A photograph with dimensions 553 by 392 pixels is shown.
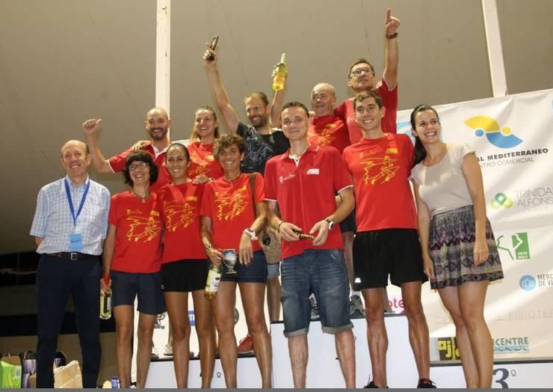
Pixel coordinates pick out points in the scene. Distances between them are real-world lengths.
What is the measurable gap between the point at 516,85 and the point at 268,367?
497cm

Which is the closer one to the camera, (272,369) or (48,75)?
(272,369)

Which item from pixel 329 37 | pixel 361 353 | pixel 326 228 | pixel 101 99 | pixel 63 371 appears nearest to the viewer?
pixel 326 228

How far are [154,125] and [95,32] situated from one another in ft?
12.8

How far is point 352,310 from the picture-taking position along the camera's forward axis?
3.41 meters

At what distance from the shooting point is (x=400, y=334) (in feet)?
10.7

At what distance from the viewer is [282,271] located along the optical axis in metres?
2.94

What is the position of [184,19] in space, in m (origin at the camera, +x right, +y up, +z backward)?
(-1.09, 2.11, -6.85)

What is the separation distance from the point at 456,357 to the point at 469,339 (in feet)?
5.70

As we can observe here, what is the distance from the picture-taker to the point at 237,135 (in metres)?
3.44

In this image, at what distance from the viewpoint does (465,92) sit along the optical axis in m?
6.77

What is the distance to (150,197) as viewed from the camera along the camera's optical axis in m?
3.62

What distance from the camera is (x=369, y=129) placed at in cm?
310

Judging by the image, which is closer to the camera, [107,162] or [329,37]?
[107,162]

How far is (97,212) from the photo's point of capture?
3.50 m

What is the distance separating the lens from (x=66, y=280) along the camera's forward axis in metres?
3.29

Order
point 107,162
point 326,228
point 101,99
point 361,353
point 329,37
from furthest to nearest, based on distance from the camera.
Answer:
point 101,99
point 329,37
point 107,162
point 361,353
point 326,228

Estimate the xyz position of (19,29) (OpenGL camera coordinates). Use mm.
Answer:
(-3301, 2138, -7360)

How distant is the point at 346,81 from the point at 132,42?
2735 mm

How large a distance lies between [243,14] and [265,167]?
409 centimetres

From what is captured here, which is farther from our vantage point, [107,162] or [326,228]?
[107,162]

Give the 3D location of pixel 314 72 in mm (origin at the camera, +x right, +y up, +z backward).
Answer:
(465, 1496, -6971)

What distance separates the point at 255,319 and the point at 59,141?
6.54 m
